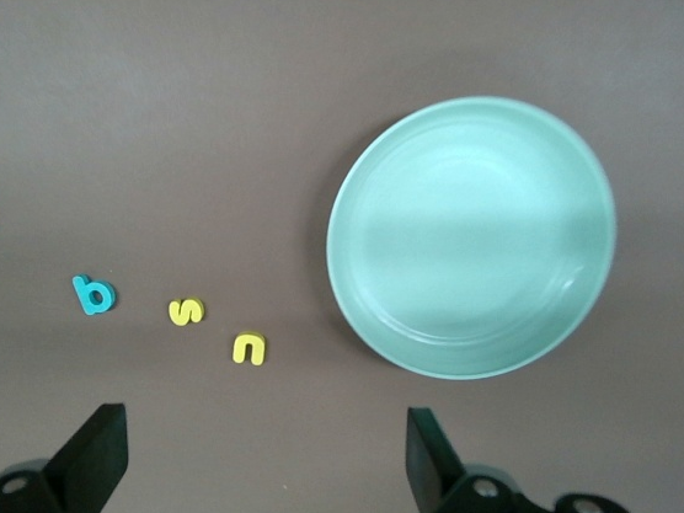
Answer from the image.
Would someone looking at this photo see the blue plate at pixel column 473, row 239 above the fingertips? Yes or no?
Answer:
Yes.
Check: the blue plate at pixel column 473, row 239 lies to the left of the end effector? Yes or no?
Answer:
No.
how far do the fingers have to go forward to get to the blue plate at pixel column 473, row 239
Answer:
7in in the pointing direction.
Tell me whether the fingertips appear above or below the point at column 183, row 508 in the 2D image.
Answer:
In the 2D image, the fingertips are above the point at column 183, row 508.
